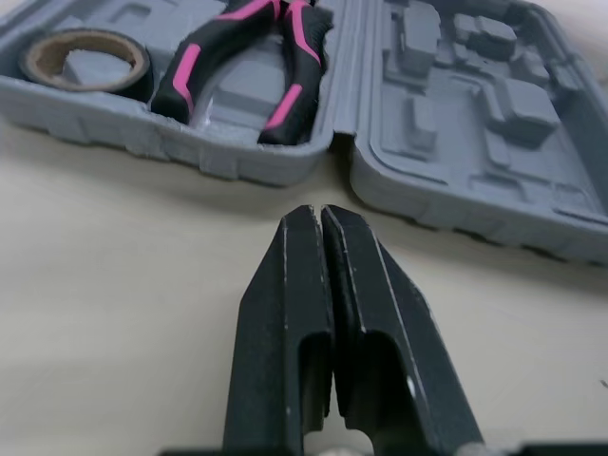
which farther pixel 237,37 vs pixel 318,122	pixel 237,37
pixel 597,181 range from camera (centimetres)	15.8
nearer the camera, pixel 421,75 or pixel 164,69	pixel 164,69
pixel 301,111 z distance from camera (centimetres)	13.8
